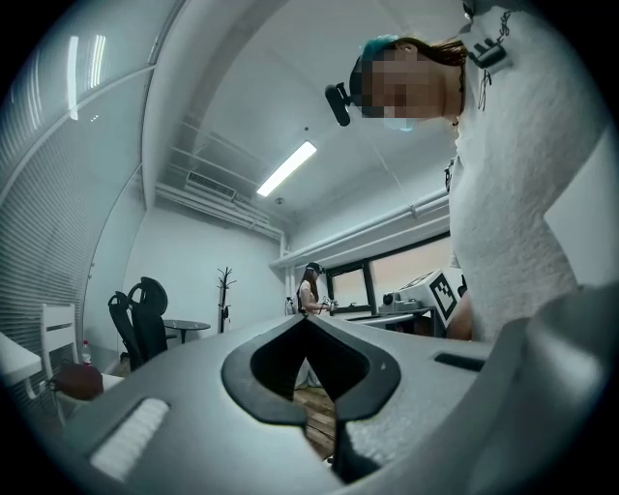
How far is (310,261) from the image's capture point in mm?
3260

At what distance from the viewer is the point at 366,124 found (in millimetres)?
1803

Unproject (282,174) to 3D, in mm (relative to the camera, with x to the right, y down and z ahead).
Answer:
(-354, -998, 2012)

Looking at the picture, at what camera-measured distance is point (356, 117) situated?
1709mm

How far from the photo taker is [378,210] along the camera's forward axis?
233.4cm

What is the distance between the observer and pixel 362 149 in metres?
2.19

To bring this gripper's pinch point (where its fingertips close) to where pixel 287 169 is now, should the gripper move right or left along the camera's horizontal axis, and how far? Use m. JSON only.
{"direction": "left", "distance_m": 0.283}

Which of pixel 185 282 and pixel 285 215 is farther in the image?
pixel 285 215

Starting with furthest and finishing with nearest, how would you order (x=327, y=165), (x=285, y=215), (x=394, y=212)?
(x=285, y=215), (x=327, y=165), (x=394, y=212)

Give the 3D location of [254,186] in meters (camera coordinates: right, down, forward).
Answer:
(-1.083, -1.177, 2.836)

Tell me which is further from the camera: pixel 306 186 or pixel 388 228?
pixel 306 186

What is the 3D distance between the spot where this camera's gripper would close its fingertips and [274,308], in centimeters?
337.4

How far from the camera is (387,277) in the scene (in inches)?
92.66

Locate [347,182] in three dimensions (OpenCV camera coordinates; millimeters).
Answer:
(833, -1254, 2847)

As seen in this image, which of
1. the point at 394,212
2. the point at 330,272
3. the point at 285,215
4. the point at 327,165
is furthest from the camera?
the point at 285,215

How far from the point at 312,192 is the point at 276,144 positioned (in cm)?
128.7

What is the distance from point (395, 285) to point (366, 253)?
768 mm

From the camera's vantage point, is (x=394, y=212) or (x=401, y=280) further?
(x=401, y=280)

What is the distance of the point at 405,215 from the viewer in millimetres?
1696

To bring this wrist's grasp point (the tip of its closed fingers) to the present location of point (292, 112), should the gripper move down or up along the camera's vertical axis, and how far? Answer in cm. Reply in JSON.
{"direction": "up", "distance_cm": 188.8}

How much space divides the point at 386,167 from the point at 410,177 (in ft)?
1.45

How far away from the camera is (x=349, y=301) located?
2.72 metres

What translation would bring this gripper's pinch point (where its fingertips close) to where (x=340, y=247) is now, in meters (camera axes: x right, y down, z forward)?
(0.584, 0.019, 2.431)

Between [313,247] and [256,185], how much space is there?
1.52 metres

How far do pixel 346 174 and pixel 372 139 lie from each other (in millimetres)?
811

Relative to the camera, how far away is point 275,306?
3114 mm

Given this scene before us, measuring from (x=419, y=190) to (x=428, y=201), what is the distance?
0.44 meters
